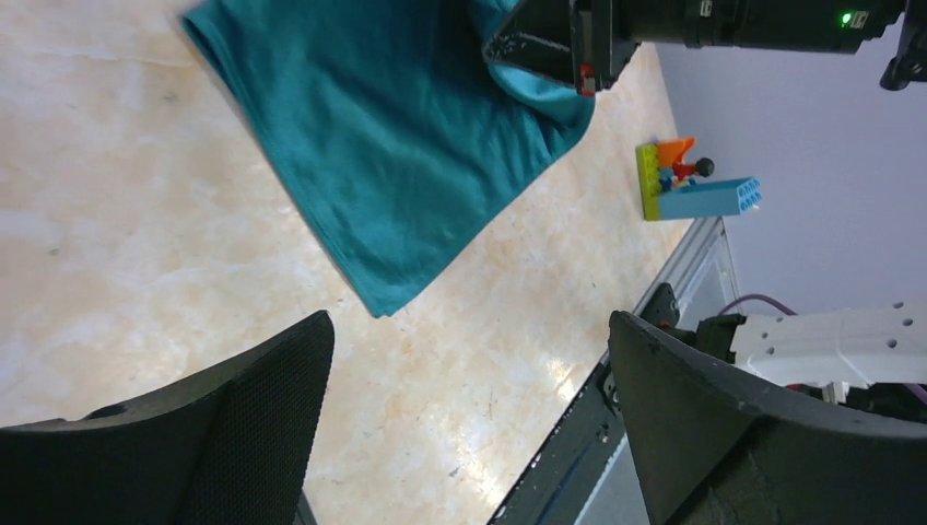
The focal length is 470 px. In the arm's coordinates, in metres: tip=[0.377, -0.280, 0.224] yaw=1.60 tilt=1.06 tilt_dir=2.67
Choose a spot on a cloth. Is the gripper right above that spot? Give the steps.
Cloth: at (410, 136)
Going straight down, the gripper lands at: (263, 293)
Gap right in the picture ≈ 0.110 m
Gap up in the picture ≈ 0.120 m
Picture right, in the arm's axes = (cos(yaw), sin(yaw)) = (cos(1.60), sin(1.60)) = (-0.029, 1.000)
Picture up, in the arm's axes = (-sin(yaw), cos(yaw)) = (-1.000, -0.029)
Move = gap right × picture right + gap up × picture up = 0.110 × (-0.029, 1.000) + 0.120 × (-1.000, -0.029) = (-0.123, 0.107) m
Goal = tip + move = (0.377, -0.280) + (-0.123, 0.107) = (0.254, -0.173) m
Length of the move = √((-0.123)² + 0.107²) = 0.163 m
Lined up (within 0.02 m)? 0.163 ≥ 0.02, so no
